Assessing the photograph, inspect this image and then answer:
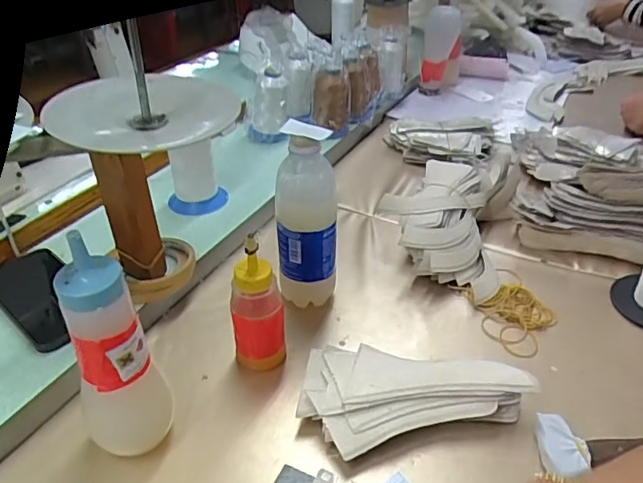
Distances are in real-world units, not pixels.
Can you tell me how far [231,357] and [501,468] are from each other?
0.879 ft

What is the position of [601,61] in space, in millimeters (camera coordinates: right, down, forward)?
(676, -433, 1283)

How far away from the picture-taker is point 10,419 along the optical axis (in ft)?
1.509

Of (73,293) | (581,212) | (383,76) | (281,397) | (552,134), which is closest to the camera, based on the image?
(73,293)

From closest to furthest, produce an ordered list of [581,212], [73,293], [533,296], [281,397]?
[73,293] < [281,397] < [533,296] < [581,212]

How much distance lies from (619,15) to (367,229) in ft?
4.293

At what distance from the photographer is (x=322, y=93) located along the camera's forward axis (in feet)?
2.796

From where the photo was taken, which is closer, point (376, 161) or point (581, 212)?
point (581, 212)

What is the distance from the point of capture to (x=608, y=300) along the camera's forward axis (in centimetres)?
61.0

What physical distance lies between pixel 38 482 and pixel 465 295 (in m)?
0.457

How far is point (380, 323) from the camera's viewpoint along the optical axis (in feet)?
1.913

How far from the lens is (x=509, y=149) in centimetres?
94.8

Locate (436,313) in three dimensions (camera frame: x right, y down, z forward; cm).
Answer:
(12.8, 8.0, 59.3)

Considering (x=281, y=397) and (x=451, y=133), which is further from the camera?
(x=451, y=133)

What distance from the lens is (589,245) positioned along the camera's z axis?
0.677 m

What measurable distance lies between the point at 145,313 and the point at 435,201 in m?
0.369

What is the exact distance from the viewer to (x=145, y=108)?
0.362 m

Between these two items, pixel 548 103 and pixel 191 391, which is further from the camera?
pixel 548 103

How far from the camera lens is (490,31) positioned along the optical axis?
130.1 centimetres

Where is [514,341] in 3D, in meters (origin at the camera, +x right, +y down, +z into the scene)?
(0.203, 0.106, 0.559)

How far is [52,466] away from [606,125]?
1108mm

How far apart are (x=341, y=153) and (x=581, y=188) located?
0.371 metres

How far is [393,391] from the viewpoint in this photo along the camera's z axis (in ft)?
1.517
